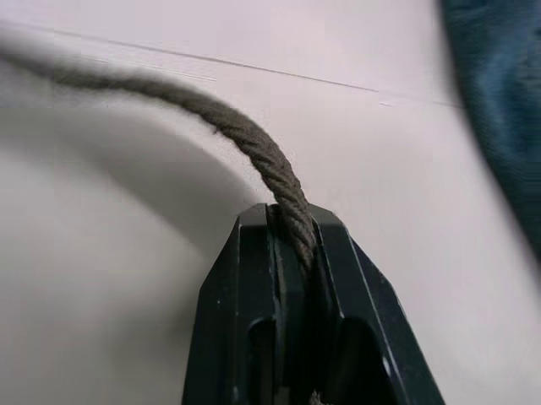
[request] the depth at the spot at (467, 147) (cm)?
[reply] 14.3 centimeters.
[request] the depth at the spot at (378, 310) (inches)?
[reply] 2.2 inches.
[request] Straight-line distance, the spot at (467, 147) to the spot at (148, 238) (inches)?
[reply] 5.3 inches.
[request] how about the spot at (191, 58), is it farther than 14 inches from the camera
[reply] No.
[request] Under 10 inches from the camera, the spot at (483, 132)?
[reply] Yes.
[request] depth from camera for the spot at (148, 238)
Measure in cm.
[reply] 9.8 centimeters.
